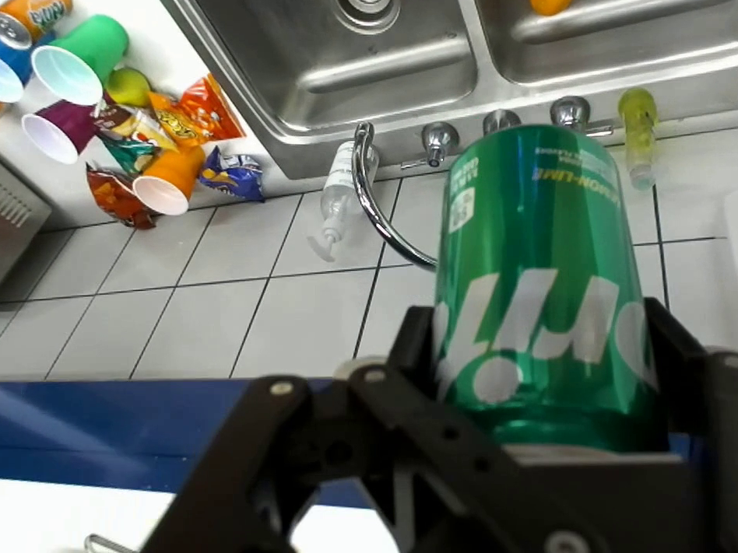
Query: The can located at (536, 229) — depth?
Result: 5.3 in
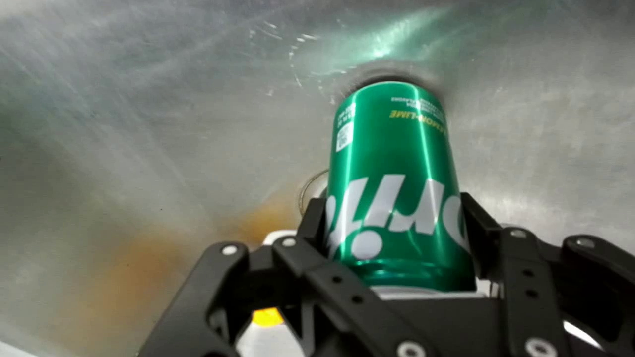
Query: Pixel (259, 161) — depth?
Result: 8.8 in
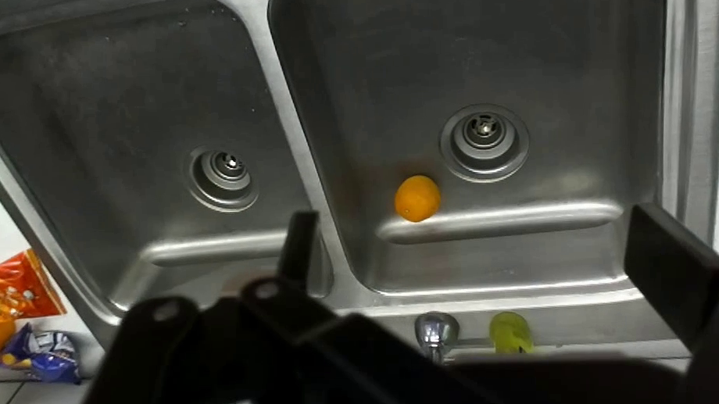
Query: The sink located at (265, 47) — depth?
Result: 22.3 in
